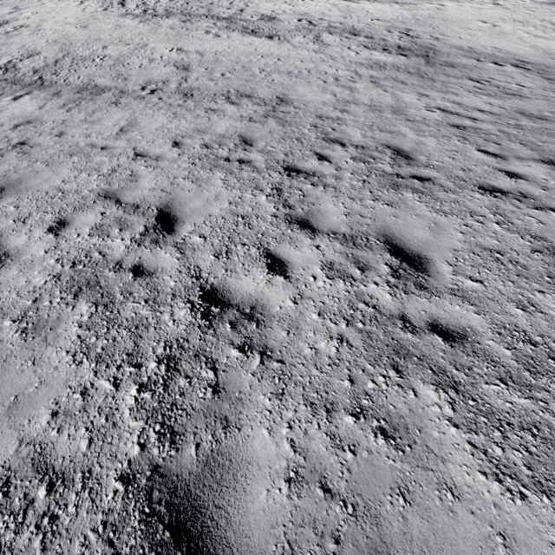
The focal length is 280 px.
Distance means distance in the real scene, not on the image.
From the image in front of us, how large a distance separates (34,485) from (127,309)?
72.3 inches

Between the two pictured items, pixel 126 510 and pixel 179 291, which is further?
pixel 179 291

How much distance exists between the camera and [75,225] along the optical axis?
501 cm

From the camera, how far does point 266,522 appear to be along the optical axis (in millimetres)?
1997

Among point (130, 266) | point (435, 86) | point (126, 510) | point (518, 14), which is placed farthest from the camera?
point (518, 14)

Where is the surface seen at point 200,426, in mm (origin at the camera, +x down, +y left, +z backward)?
(1336, 689, -2492)

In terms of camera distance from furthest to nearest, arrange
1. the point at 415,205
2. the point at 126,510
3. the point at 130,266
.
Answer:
1. the point at 415,205
2. the point at 130,266
3. the point at 126,510

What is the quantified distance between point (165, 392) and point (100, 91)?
14.9 m

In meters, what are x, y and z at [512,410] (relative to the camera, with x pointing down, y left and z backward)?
(1.22, -2.16, -2.54)

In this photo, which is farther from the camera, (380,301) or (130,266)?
(130,266)

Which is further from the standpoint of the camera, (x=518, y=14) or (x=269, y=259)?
(x=518, y=14)

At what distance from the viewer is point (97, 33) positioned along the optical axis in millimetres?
20562

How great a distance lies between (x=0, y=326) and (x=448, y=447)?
4.98 metres

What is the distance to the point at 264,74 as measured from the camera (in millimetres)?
13461

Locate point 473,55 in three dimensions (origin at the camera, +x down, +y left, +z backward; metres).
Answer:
(-12.51, -11.05, -15.61)

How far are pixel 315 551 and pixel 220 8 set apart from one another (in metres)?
39.8

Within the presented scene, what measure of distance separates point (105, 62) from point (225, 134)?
13542mm

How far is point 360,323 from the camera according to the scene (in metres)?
3.33

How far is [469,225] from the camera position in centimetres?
470

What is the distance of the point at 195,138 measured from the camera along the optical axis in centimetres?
810

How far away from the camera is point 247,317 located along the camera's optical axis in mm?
3418

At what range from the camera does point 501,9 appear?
956 inches

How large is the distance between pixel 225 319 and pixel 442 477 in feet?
8.28
